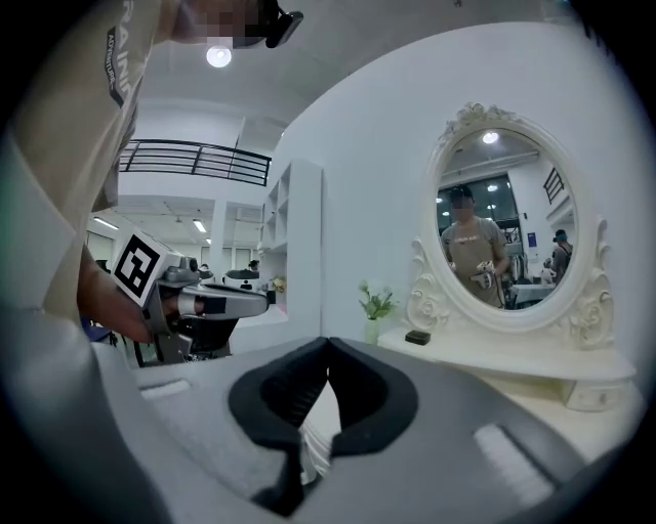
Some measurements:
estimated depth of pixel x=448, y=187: 0.438 meters
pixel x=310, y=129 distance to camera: 1.427 meters
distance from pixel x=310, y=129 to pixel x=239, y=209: 2.374 meters
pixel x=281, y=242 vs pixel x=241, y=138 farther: pixel x=241, y=138
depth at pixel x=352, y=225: 0.857 meters
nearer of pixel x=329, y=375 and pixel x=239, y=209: pixel x=329, y=375
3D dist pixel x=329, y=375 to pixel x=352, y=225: 0.822 meters
